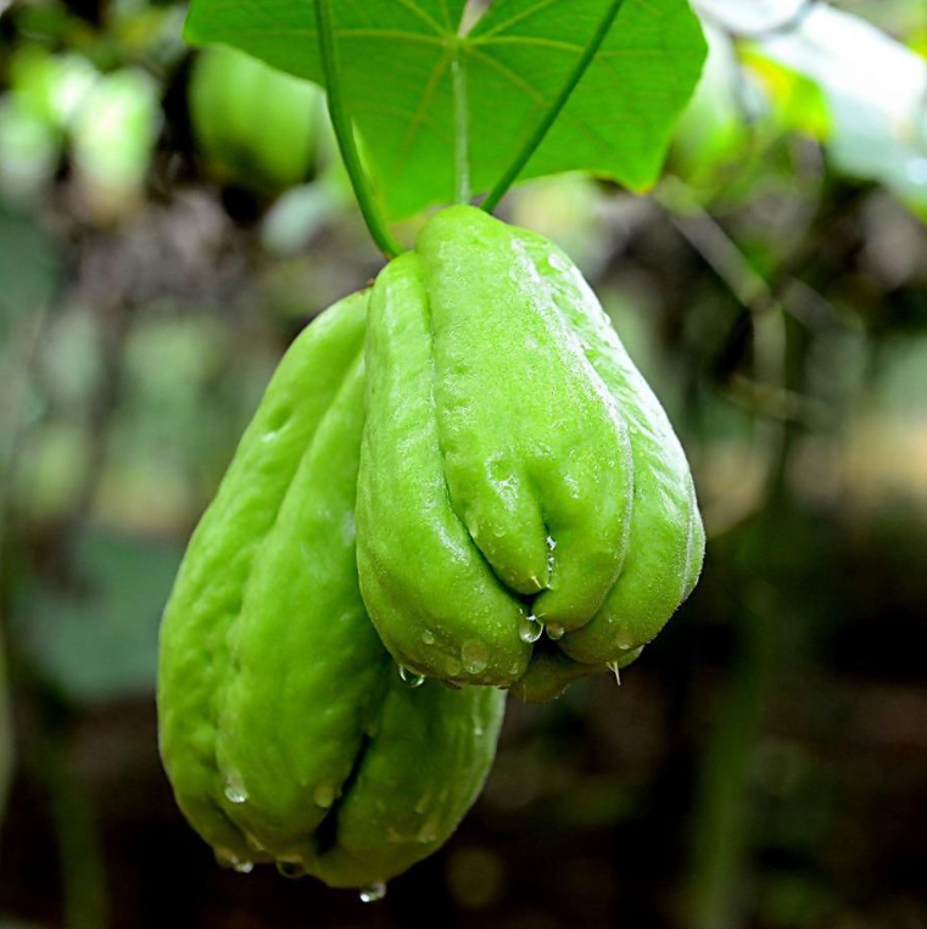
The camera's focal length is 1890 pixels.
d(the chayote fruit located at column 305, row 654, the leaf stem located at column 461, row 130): 13.7 cm
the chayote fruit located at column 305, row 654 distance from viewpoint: 41.6 cm
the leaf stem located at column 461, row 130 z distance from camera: 46.4 cm
